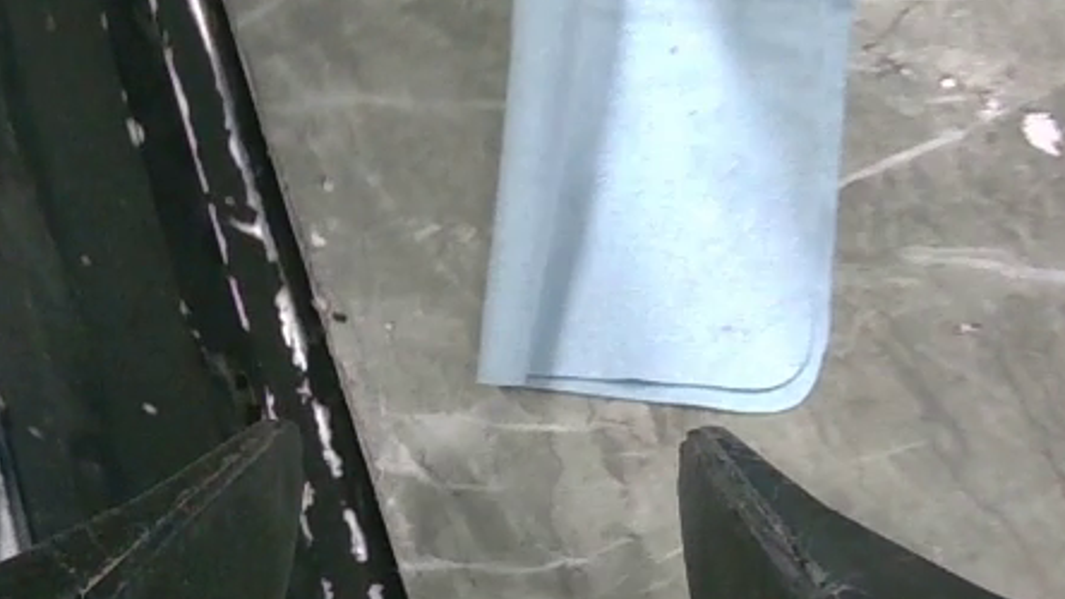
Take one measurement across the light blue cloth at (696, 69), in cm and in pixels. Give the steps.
Physical size: about 6.1 cm
Endpoints: (514, 52), (843, 84)
Size in the image = sqrt((843 - 514)^2 + (84 - 52)^2) = 331 px
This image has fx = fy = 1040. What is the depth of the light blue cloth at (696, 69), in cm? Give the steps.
Depth = focal length * physical size / size in the image = 1040 * 6.1 / 331 = 19.2 cm
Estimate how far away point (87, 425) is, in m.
0.19
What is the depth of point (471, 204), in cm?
19.3
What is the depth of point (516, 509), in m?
0.18
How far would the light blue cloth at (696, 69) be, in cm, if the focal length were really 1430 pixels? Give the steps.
Depth = focal length * physical size / size in the image = 1430 * 6.1 / 331 = 26.4 cm
